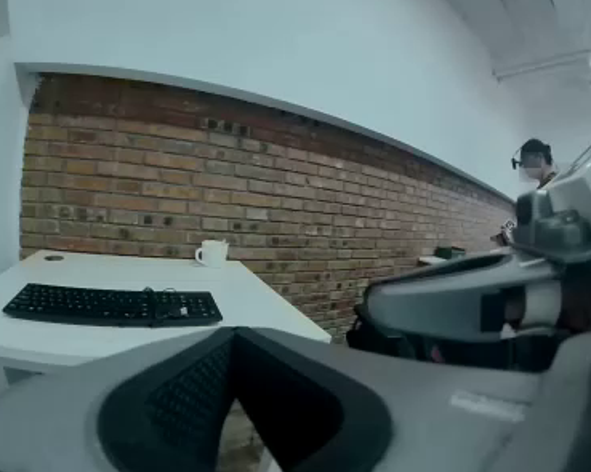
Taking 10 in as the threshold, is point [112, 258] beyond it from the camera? Yep
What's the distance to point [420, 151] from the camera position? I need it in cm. I'd say 138.4 cm.
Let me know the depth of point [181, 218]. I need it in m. 0.842 m from the camera.
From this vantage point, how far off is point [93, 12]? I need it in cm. The camera is 40.1 cm from point [93, 12].
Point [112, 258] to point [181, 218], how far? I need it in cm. About 29.6 cm apart.
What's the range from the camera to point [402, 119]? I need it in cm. It's 123.5 cm away.
